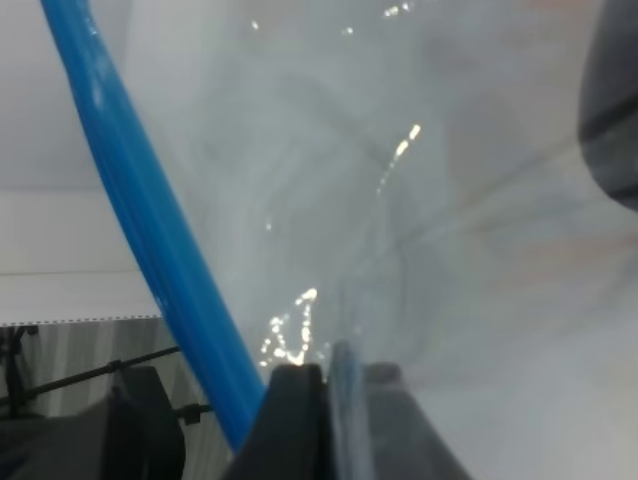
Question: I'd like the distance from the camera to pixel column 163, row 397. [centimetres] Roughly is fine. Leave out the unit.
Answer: 65

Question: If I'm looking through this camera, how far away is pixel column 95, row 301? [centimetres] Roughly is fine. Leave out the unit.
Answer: 139

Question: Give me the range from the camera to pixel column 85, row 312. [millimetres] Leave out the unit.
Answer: 1391

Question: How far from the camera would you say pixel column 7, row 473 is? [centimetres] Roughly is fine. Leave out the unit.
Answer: 11

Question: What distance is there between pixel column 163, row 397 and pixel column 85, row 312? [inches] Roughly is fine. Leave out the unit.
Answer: 31

